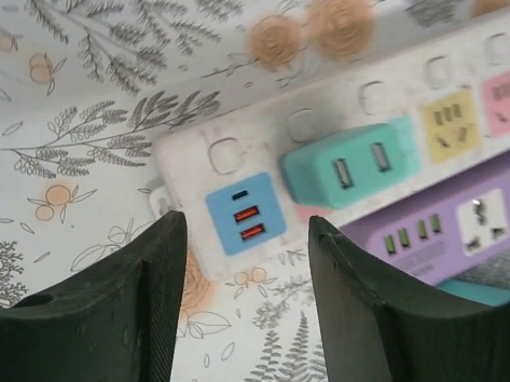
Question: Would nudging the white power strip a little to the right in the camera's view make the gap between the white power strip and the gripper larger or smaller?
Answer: larger

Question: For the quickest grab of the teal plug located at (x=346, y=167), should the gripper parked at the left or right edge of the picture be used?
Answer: right

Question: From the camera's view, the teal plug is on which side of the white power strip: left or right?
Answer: left

